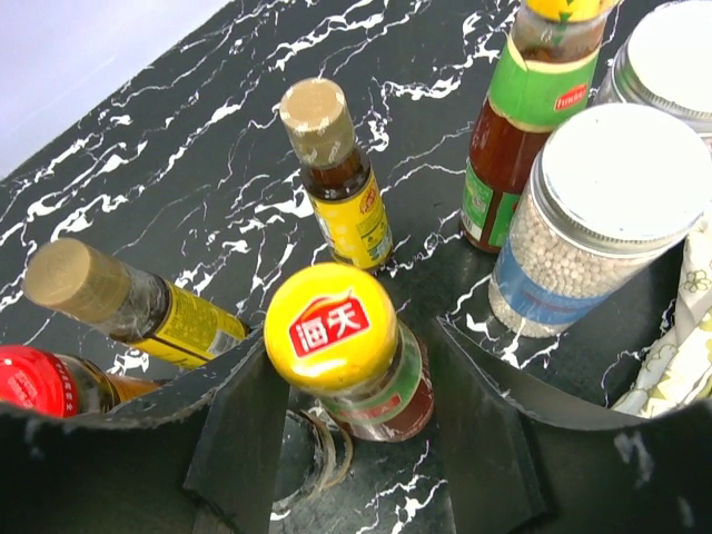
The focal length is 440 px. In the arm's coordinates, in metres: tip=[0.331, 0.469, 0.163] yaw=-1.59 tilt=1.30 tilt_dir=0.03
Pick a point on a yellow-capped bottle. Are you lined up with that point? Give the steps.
Yellow-capped bottle: pixel (329, 327)
Going straight down, the gripper lands at: (355, 328)
Offset right in the image ≈ 0.001 m
Offset up in the image ≈ -0.013 m
Image right, in the arm's axes = (cos(yaw), sin(yaw)) = (cos(-1.59), sin(-1.59)) = (-0.019, -1.000)
Image up, in the arm's axes = (-sin(yaw), cos(yaw)) = (1.000, -0.019)
Move = offset right × image right + offset up × image up = 0.001 × (-0.019, -1.000) + (-0.013) × (1.000, -0.019) = (-0.013, -0.001) m
Goal = tip + move = (0.331, 0.469) + (-0.013, -0.001) = (0.318, 0.468) m
Distance to move = √((-0.013)² + (-0.001)²) = 0.013 m
Lined up (within 0.02 m)? 0.013 < 0.02, so yes
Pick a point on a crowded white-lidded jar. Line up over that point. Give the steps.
Crowded white-lidded jar: pixel (606, 206)
Going straight down, the gripper lands at: (355, 328)
Offset right in the image ≈ 0.087 m
Offset up in the image ≈ 0.037 m
Image right, in the arm's axes = (cos(yaw), sin(yaw)) = (cos(-1.59), sin(-1.59)) = (-0.019, -1.000)
Image up, in the arm's axes = (-sin(yaw), cos(yaw)) = (1.000, -0.019)
Move = offset right × image right + offset up × image up = 0.087 × (-0.019, -1.000) + 0.037 × (1.000, -0.019) = (0.035, -0.088) m
Goal = tip + move = (0.331, 0.469) + (0.035, -0.088) = (0.366, 0.381) m
Distance to move = √(0.035² + (-0.088)²) = 0.095 m
Lined up to begin with (within 0.02 m)? 0.095 ≥ 0.02, so no
